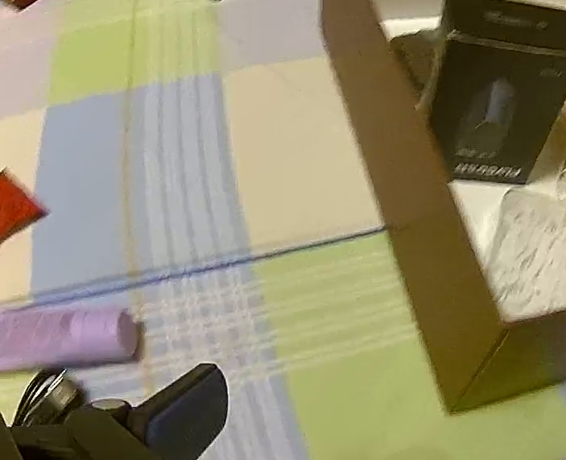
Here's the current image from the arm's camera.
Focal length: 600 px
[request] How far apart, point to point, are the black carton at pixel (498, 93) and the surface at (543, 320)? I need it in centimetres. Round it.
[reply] 16 cm.
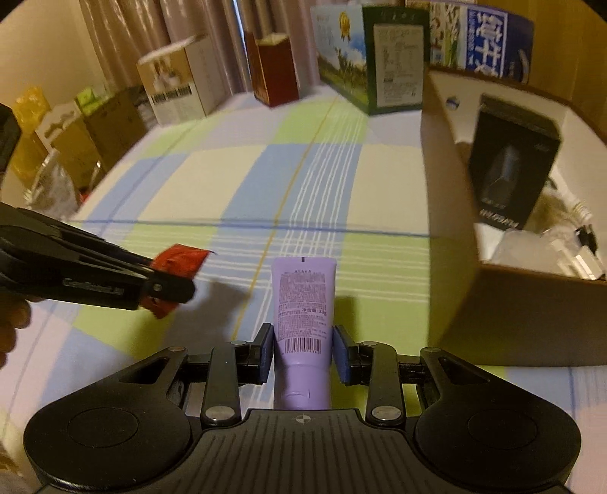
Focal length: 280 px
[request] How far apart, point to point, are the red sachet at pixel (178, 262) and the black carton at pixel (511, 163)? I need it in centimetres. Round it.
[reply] 29 cm.
